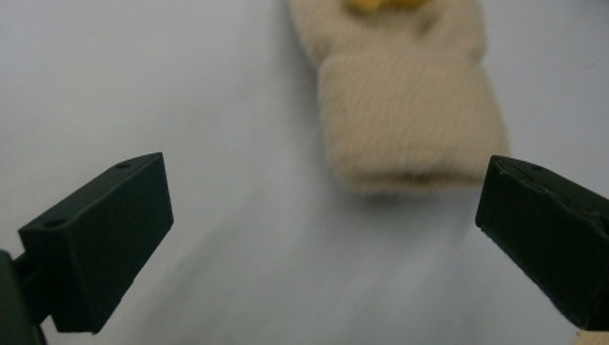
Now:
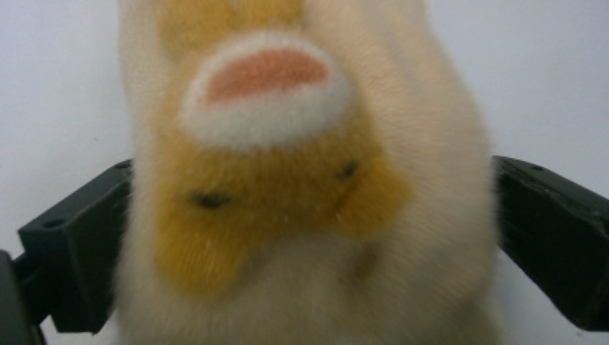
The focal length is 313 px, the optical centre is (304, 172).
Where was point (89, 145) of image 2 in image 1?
[249, 23]
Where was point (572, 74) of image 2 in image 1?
[529, 31]
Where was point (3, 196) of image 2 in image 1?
[201, 39]
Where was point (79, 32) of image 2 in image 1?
out of view
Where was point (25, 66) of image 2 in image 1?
out of view
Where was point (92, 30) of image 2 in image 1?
out of view
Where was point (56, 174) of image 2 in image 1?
[230, 34]
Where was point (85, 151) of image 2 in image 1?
[247, 26]
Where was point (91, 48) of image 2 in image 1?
out of view
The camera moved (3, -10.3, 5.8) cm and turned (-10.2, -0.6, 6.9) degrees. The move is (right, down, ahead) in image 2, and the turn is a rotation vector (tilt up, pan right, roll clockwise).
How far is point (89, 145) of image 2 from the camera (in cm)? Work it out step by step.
In image 1: (249, 23)
Lens distortion: small
Without the rotation = (249, 23) rotated by (10.2, 0.6, -6.9) degrees = (224, -43)
Shift in y = -43 - 145 = -188 px
Pixels from centre = -43 - 172 = -215 px
Depth = (focal length * move down - pixels from centre * move ahead) / shift = (313 * (-10.3) - (-215) * 5.8) / (-188) = (-3223.9 - (-1247)) / (-188) = -1976.9 / (-188) = 10.5 cm
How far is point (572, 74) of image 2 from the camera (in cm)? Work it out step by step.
In image 1: (529, 31)
Lens distortion: small
Without the rotation = (529, 31) rotated by (10.2, 0.6, -6.9) degrees = (536, -75)
Shift in y = -75 - 74 = -149 px
Pixels from centre = -75 - 172 = -247 px
Depth = (focal length * move down - pixels from centre * move ahead) / shift = (313 * (-10.3) - (-247) * 5.8) / (-149) = (-3223.9 - (-1432.6)) / (-149) = -1791.3 / (-149) = 12.0 cm
